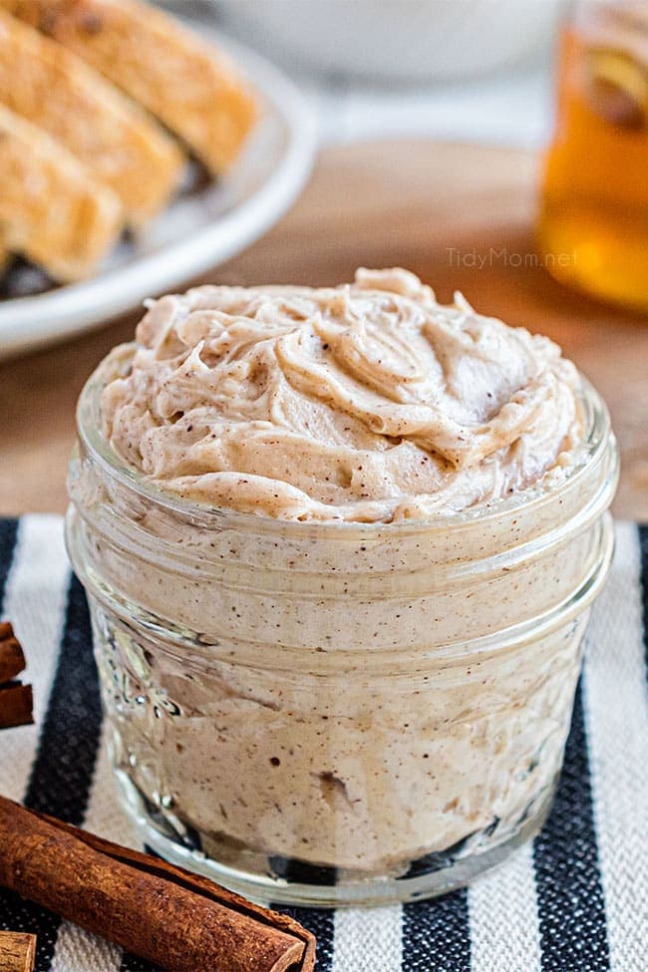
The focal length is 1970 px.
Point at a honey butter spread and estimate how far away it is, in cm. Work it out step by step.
Pixel: (341, 401)
Opposite edges: (106, 393), (576, 409)
Span in the image = sqrt((576 - 106)^2 + (409 - 393)^2) = 470 px
Real span: about 6.1 cm
Distance = focal length * real span / span in the image = 1970 * 6.1 / 470 = 25.6 cm
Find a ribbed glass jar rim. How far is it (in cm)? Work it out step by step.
Pixel: (436, 523)
Opposite edges: (89, 456), (611, 487)
Span in the image = sqrt((611 - 89)^2 + (487 - 456)^2) = 523 px
Real span: about 6.6 cm
Distance = focal length * real span / span in the image = 1970 * 6.6 / 523 = 24.9 cm
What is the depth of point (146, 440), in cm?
25.4
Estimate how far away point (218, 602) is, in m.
0.248
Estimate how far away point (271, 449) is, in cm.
24.6
